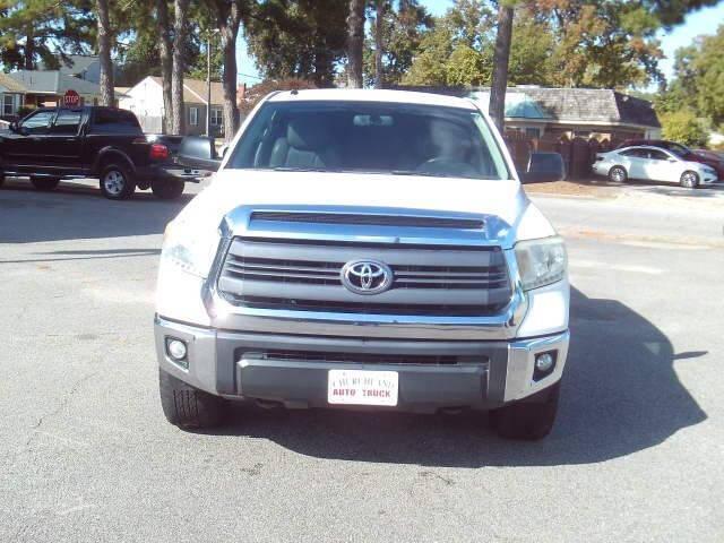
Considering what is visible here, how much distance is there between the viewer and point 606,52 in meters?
43.3

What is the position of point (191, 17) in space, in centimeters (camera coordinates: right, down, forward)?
(-766, -1142, 3922)

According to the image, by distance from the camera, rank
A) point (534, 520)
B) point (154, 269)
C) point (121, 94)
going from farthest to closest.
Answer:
point (121, 94), point (154, 269), point (534, 520)

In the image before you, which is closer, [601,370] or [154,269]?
[601,370]

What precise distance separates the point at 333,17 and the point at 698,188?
15.3 metres

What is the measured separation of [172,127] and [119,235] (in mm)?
21262

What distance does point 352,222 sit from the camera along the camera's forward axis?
420 centimetres

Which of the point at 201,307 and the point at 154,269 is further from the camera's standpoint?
the point at 154,269

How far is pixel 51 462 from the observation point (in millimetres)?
4402

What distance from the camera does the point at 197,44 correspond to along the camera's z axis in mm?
79375

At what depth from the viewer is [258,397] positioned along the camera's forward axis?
4.20 meters

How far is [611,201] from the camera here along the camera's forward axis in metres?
25.5

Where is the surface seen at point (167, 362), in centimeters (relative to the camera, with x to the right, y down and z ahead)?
(-97, 46, 438)

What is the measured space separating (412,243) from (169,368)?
138cm

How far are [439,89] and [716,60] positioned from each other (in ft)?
94.4

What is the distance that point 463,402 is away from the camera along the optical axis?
4.18 m

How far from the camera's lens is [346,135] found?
231 inches

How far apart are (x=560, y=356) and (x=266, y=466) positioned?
159 cm

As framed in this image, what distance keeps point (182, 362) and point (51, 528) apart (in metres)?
0.99

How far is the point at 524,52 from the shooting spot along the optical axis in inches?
2916

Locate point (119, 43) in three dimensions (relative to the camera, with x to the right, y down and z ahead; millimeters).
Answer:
(-12955, -12170, 46562)

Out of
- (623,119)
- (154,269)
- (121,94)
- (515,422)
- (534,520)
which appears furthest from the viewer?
(121,94)

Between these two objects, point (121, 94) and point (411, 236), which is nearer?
point (411, 236)
